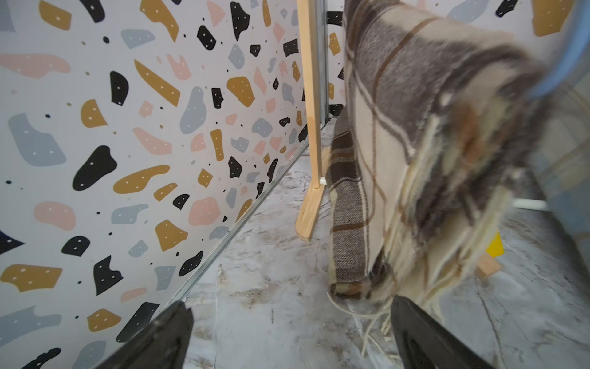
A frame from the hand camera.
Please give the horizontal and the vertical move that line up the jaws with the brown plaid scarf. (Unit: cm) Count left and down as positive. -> (-7.1, -6.9)
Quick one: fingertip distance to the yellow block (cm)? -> 31.1
